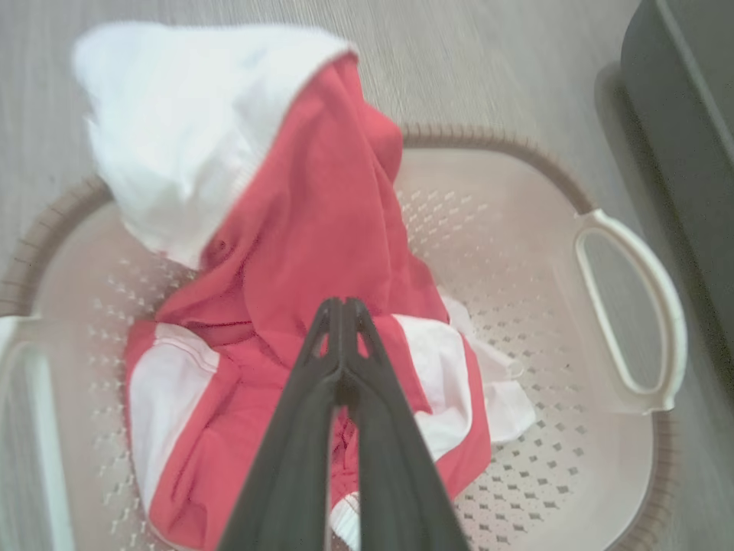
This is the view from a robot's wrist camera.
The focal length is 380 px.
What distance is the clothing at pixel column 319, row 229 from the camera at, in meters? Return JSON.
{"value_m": 0.189}
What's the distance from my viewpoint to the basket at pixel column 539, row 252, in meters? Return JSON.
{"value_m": 0.255}
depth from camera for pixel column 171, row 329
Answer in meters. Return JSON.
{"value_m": 0.231}
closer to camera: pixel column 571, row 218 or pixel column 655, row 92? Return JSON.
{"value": "pixel column 571, row 218"}
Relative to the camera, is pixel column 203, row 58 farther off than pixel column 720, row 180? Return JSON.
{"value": false}
